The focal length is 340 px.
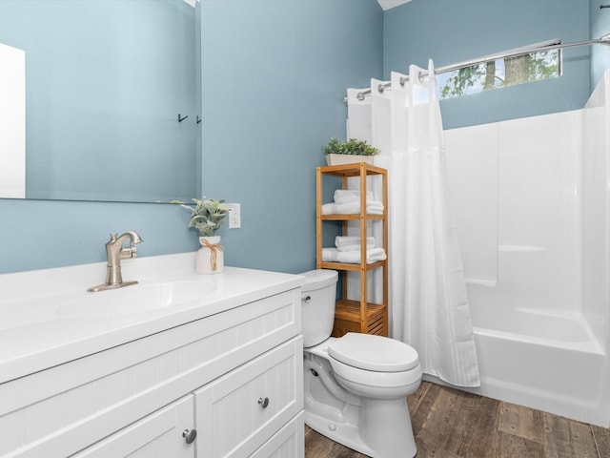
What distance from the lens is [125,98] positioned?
1177 millimetres

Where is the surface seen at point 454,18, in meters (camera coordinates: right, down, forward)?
(1.17, -1.65, 2.64)

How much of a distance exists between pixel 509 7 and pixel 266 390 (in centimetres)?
299

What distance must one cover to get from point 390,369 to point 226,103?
134 cm

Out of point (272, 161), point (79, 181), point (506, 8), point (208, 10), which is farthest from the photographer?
point (506, 8)

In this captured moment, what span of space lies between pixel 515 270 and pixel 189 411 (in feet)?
7.96

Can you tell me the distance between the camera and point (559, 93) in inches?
90.4

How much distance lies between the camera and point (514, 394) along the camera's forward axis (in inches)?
73.4

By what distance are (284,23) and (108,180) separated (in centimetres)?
129

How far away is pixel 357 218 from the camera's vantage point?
194cm

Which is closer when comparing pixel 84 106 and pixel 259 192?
pixel 84 106

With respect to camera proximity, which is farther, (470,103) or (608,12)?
(470,103)

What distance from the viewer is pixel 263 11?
1.67m

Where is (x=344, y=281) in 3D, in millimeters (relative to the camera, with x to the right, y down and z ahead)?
(269, 354, 2287)

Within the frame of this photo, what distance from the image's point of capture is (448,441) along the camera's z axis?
157 centimetres

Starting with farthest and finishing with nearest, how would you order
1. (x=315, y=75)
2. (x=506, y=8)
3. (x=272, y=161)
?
1. (x=506, y=8)
2. (x=315, y=75)
3. (x=272, y=161)

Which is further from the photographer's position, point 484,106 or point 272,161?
point 484,106

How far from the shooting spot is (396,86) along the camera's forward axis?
2.16 metres

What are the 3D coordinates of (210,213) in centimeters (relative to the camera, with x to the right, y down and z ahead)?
(-37, -6, 131)

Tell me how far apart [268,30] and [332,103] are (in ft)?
2.17

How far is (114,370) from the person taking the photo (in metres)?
0.64

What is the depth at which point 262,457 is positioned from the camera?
3.31 feet

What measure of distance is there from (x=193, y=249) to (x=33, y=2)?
893mm
